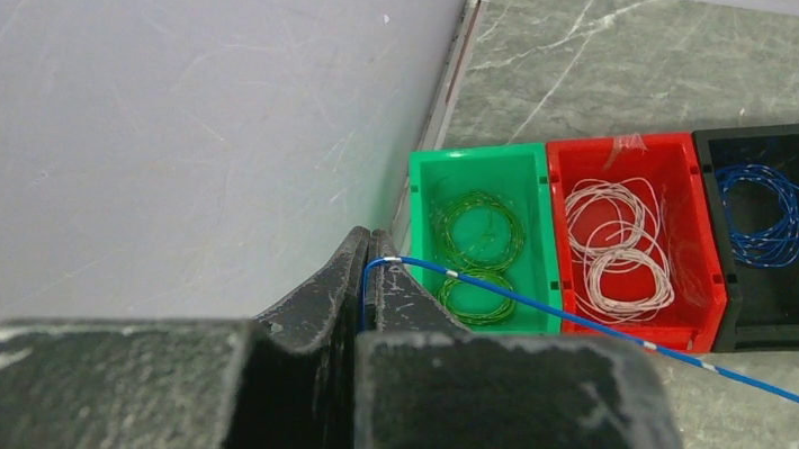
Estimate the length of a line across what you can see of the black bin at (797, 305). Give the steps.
True size: about 18.1 cm
Edge pixels: (779, 127), (794, 349)
Size in pixels = sqrt((794 - 779)^2 + (349 - 127)^2) = 223 px
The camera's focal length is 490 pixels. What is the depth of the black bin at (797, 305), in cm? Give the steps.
Depth = focal length * true size / size in pixels = 490 * 18.1 / 223 = 39.8 cm
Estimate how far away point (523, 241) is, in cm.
47.7
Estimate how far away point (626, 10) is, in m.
0.536
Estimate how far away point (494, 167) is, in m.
0.448
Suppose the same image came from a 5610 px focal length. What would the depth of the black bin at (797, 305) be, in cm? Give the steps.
Depth = focal length * true size / size in pixels = 5610 * 18.1 / 223 = 455.3 cm
